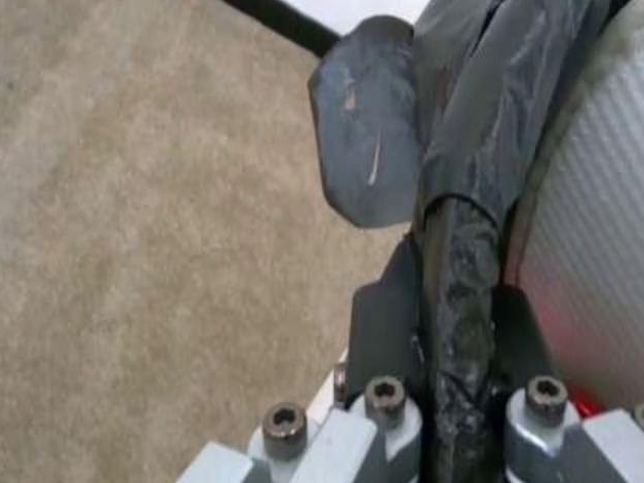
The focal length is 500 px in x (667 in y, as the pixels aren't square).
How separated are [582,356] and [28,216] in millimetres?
649

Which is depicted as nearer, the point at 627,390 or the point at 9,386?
the point at 627,390

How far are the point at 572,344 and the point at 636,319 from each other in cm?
1.9

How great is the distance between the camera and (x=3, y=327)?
56.9cm

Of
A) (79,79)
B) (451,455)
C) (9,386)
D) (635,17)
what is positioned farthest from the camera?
(79,79)

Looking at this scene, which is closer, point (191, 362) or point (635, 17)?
point (635, 17)

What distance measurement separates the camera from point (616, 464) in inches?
2.76

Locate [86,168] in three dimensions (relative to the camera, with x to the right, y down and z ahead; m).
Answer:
(-0.300, -0.070, 0.698)

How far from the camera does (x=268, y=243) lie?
2.442 feet

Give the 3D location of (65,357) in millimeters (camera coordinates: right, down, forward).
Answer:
(-273, 95, 575)

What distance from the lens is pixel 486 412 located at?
0.306 ft

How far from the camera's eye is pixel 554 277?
14.4 cm

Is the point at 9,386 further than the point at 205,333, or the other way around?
the point at 205,333

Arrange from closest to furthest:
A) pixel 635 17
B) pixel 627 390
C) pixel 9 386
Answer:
1. pixel 635 17
2. pixel 627 390
3. pixel 9 386

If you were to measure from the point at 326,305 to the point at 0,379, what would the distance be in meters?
0.38

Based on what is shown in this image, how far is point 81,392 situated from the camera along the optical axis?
1.843 ft

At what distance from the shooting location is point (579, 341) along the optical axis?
5.72 inches

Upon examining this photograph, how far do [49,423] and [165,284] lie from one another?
17.3 cm

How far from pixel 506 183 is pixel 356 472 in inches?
2.29

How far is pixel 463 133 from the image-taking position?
107mm

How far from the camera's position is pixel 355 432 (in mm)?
83

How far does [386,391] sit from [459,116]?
4.8 centimetres

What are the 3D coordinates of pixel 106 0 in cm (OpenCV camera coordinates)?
(-33.7, -28.6, 86.2)
